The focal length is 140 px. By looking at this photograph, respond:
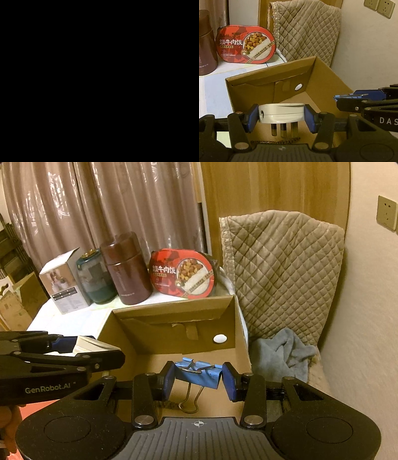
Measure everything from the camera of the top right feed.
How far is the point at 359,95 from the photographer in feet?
0.600

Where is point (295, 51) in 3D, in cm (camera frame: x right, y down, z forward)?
(-1.1, -13.2, 60.7)

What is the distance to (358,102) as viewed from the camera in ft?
0.543

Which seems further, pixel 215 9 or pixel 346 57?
pixel 215 9

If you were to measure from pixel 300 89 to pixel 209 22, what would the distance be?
334 millimetres

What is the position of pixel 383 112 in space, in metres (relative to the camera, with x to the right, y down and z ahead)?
(0.081, 0.031, 0.110)

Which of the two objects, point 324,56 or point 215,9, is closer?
point 324,56

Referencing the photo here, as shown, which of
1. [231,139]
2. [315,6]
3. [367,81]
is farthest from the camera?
[367,81]

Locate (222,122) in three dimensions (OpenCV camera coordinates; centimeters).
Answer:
(-5.4, 3.1, 8.6)

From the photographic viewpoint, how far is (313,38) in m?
0.647

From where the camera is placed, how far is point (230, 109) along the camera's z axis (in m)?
0.316

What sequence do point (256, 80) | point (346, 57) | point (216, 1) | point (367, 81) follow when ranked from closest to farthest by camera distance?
point (256, 80), point (367, 81), point (346, 57), point (216, 1)

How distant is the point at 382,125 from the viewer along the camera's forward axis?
0.110 m

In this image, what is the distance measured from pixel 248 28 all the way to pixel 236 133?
394 mm

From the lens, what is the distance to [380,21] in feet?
1.828

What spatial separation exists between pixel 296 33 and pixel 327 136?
0.545 m

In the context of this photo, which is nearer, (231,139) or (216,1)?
(231,139)

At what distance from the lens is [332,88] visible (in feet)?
1.011

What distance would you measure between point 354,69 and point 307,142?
0.632 metres

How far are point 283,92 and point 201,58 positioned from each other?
0.892 feet

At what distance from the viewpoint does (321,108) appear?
14.32 inches

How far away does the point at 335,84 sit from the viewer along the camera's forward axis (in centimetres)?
29.5

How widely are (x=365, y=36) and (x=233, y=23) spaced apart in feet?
3.162
